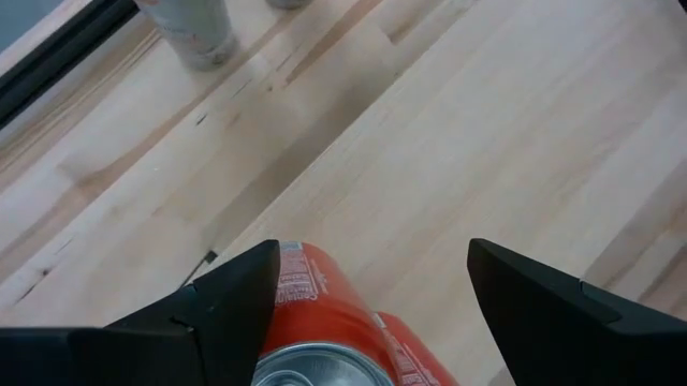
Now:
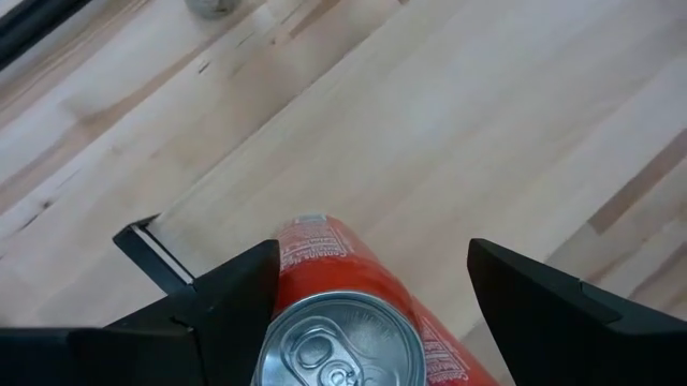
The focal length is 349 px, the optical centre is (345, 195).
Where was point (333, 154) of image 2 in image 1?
[350, 219]
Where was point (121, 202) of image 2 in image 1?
[125, 262]
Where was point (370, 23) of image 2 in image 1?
[365, 63]
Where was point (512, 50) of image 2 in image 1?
[516, 101]
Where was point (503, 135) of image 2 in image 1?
[514, 184]
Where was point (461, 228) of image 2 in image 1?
hidden
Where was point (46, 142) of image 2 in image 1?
[42, 207]
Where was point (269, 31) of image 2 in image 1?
[265, 78]
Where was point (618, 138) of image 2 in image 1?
[621, 177]
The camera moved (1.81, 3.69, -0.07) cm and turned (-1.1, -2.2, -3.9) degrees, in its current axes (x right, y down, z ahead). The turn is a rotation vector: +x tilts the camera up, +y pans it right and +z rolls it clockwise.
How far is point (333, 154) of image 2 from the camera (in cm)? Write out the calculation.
In image 1: (350, 219)
Lens distortion: small
With the camera's turn undone = (350, 219) rotated by (1.1, 2.2, 3.9) degrees = (362, 213)
Parallax in y = 213 - 154 = 59 px
Pixels from centre = 213 - 195 = 18 px
Depth = (focal length * move down - pixels from centre * move ahead) / parallax = (349 * 3.69 - 18 * (-0.07)) / 59 = (1287.81 - (-1.26)) / 59 = 1289.07 / 59 = 21.8 cm
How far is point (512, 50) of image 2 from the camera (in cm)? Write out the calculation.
In image 1: (516, 101)
Lens distortion: small
With the camera's turn undone = (516, 101) rotated by (1.1, 2.2, 3.9) degrees = (540, 104)
Parallax in y = 104 - 50 = 54 px
Pixels from centre = 104 - 195 = -91 px
Depth = (focal length * move down - pixels from centre * move ahead) / parallax = (349 * 3.69 - (-91) * (-0.07)) / 54 = (1287.81 - 6.37) / 54 = 1281.44 / 54 = 23.7 cm
